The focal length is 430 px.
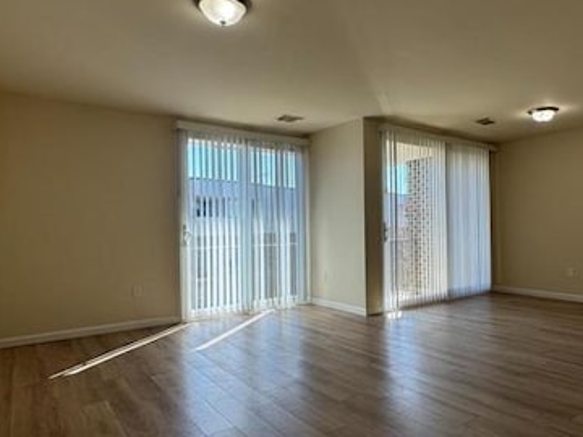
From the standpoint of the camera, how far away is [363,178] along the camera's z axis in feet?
16.8

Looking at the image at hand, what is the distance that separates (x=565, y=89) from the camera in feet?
12.7

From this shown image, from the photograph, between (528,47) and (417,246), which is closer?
(528,47)

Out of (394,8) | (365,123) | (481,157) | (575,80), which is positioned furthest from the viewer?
(481,157)

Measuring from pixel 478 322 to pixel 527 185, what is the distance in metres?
2.85

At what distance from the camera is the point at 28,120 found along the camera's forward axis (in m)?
4.64

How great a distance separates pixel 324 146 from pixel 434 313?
103 inches

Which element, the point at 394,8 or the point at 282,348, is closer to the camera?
the point at 394,8

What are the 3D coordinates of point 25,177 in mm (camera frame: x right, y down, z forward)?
(-2453, -382, 4603)

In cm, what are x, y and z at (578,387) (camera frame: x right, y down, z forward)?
(187, 110, 247)

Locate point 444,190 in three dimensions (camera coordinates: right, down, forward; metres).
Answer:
(2.21, -0.40, 5.81)

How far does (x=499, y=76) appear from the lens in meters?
3.62

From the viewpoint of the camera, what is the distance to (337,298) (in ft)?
18.3

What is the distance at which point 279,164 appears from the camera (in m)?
5.87

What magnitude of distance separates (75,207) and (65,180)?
285 millimetres

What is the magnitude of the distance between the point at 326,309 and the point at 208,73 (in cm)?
317

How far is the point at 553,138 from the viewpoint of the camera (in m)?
5.74

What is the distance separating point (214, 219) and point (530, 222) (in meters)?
4.62

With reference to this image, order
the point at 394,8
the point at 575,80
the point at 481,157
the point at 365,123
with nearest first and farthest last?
the point at 394,8 < the point at 575,80 < the point at 365,123 < the point at 481,157

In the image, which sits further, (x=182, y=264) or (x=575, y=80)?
(x=182, y=264)

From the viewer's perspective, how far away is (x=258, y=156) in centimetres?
573

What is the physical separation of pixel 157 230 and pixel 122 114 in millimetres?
1312

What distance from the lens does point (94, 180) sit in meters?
4.90
